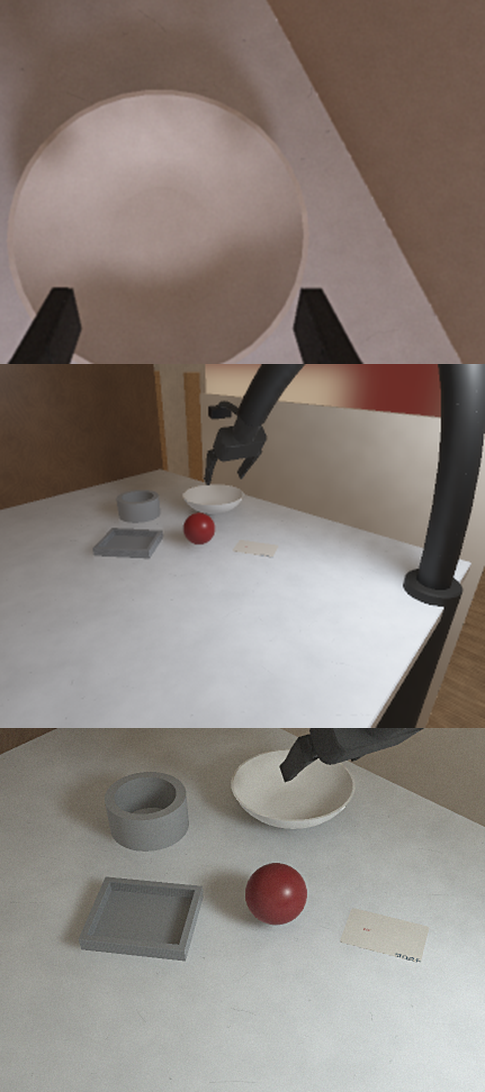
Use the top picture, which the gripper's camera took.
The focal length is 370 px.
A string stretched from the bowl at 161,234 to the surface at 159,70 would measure 11.7 cm.
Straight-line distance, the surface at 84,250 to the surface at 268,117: 15.0 cm.
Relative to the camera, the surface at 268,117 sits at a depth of 26.5 cm.
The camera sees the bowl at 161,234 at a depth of 22.2 cm.
